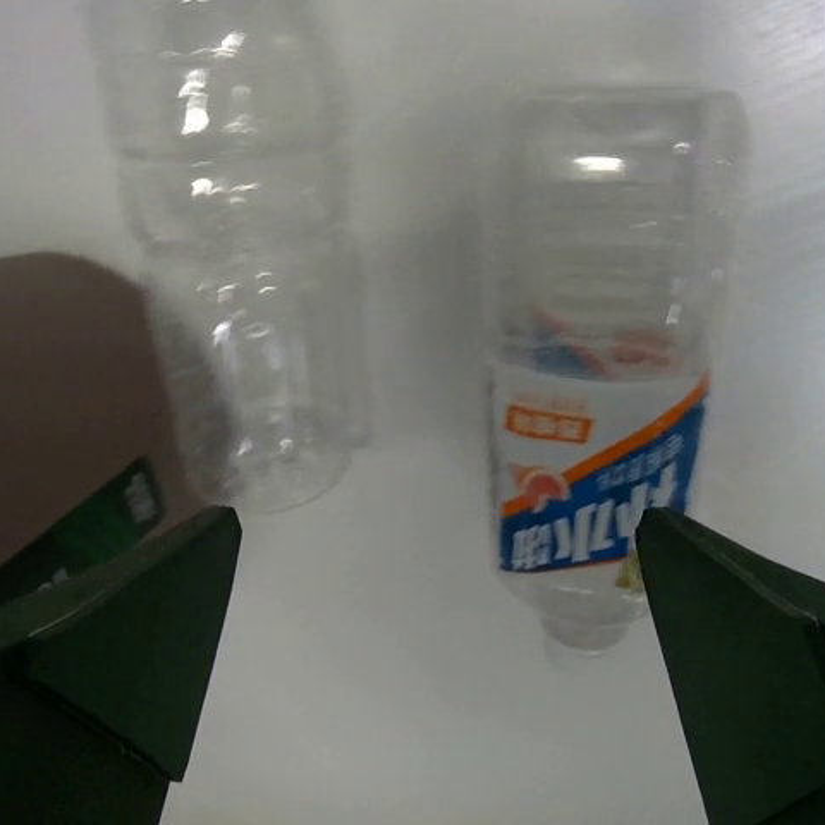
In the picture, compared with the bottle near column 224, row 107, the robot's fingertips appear lower.
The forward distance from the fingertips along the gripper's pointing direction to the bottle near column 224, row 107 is 15.9 centimeters.
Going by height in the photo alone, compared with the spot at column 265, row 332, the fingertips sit lower.
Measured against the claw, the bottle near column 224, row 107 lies left.
